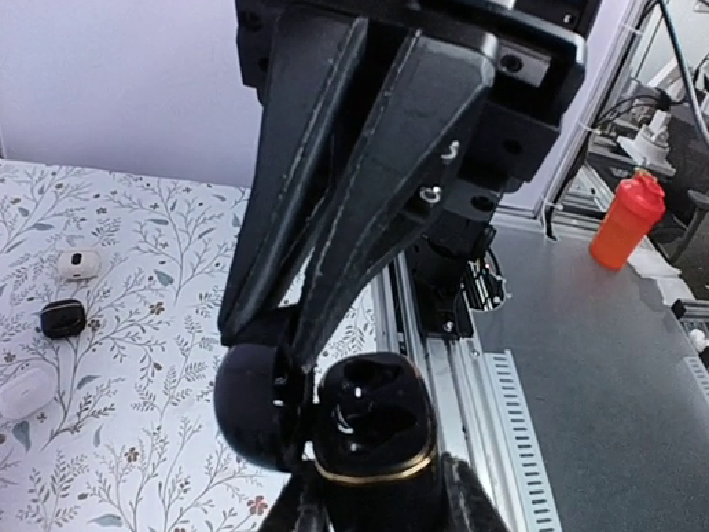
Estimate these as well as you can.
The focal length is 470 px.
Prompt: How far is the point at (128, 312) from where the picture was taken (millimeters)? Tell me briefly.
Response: The point at (128, 312) is at a depth of 489 millimeters.

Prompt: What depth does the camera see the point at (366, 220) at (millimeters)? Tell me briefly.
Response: The range from the camera to the point at (366, 220) is 95 millimeters.

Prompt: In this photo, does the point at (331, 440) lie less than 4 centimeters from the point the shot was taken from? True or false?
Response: false

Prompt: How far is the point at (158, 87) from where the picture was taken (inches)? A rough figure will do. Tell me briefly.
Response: Measured from the camera, the point at (158, 87) is 25 inches away.

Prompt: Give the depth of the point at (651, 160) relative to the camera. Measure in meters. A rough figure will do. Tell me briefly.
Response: From where the picture was taken, the point at (651, 160) is about 1.12 meters away.

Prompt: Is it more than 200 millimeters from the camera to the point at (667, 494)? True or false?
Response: true

